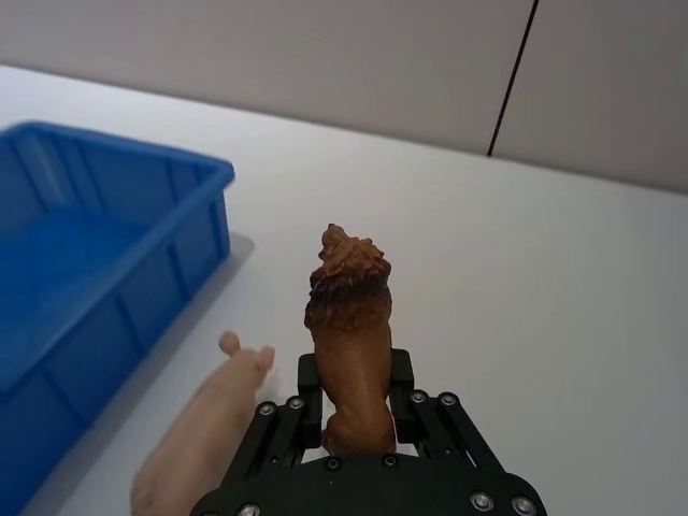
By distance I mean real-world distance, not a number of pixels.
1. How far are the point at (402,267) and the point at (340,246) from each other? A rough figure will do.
17 cm
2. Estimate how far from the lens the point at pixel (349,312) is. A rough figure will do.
15 cm
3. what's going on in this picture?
a black gripper holds a brown toy animal with a shaggy mane over a white surface, with a pinkish toy animal and a blue plastic bin off to the left.
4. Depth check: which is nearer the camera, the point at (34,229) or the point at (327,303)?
The point at (327,303)
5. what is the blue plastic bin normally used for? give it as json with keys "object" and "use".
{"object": "blue plastic bin", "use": "storing and carrying things"}
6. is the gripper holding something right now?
yes, it's holding a brown animal figure.
